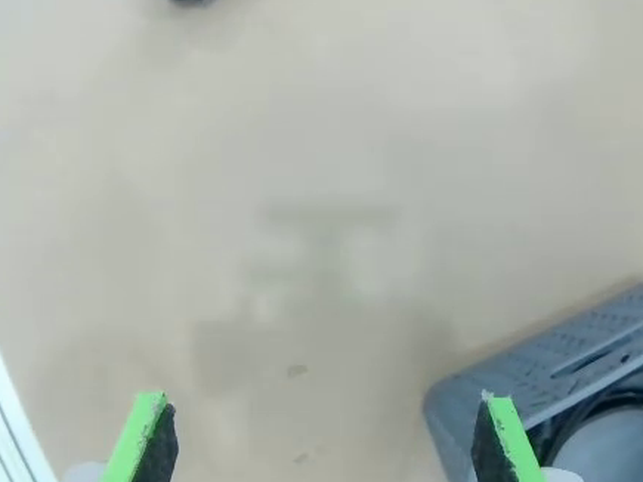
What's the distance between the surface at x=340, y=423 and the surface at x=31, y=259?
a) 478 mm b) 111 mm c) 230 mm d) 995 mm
c
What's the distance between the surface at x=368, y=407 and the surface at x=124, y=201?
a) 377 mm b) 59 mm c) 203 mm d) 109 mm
c
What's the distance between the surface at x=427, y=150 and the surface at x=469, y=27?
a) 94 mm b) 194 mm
a
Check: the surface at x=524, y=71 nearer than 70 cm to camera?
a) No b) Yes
b
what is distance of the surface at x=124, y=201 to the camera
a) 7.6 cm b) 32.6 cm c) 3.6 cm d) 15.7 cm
b
